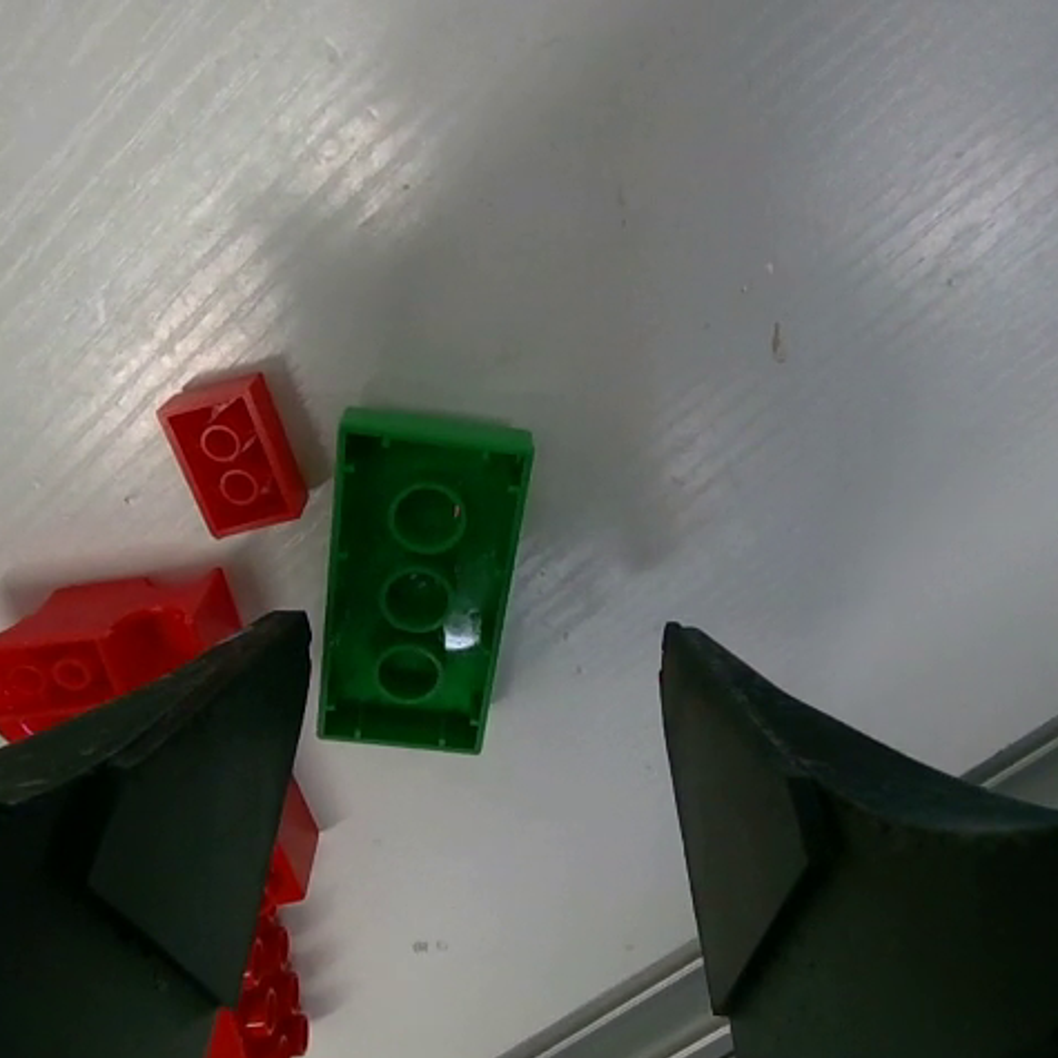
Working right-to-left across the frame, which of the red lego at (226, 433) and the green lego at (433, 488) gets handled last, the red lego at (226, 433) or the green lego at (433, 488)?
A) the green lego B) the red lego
B
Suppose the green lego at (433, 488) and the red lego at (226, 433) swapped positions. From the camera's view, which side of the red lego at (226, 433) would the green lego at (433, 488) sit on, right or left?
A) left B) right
A
